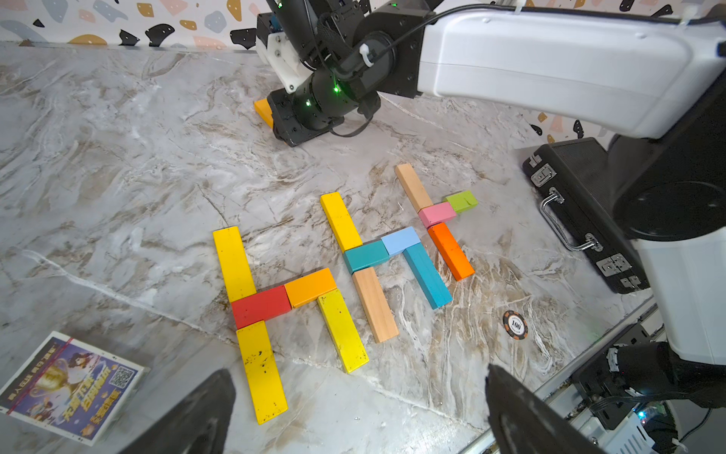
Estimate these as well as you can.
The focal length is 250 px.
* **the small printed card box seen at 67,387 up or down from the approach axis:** down
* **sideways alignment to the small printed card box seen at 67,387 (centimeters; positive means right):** -25.5
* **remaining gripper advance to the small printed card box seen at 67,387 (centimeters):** 8.1
